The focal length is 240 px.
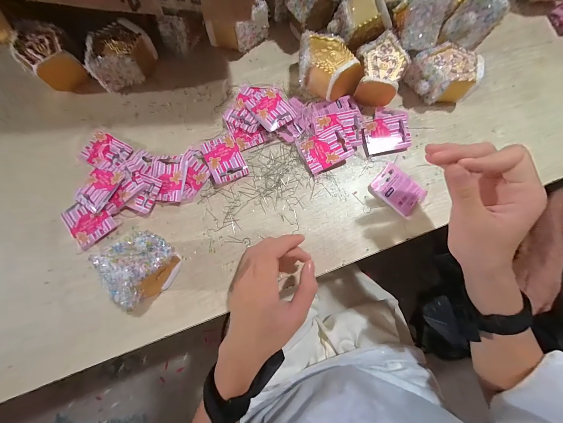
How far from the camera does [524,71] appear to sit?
0.358 metres

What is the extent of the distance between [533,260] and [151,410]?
4.250ft

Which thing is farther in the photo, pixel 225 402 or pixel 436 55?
pixel 436 55

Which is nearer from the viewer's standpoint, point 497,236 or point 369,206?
point 497,236

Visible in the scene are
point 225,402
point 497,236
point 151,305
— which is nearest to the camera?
point 497,236

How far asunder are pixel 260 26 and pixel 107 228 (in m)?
0.336

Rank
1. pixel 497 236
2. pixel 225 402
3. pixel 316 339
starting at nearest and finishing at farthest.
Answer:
pixel 497 236 < pixel 225 402 < pixel 316 339

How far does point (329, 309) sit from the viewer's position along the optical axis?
1.393 ft

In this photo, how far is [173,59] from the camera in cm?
35.2

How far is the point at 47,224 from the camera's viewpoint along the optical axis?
29.5cm

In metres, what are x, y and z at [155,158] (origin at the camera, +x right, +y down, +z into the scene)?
(-0.161, -0.068, 0.311)

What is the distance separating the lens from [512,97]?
35.1cm

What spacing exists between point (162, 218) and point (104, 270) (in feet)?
0.338

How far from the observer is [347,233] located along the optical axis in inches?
11.93

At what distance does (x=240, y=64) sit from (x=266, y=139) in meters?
0.126

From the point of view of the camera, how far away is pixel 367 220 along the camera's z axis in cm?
30.8

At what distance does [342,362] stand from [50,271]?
410 mm

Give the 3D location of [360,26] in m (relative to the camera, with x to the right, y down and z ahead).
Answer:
(0.100, -0.234, 0.307)

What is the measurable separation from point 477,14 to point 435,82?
3.35 inches

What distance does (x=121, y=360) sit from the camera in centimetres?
94.4

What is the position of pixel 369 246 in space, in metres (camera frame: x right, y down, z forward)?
(0.109, 0.044, 0.300)

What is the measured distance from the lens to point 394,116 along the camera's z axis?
1.059 feet

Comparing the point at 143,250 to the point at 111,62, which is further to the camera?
the point at 111,62
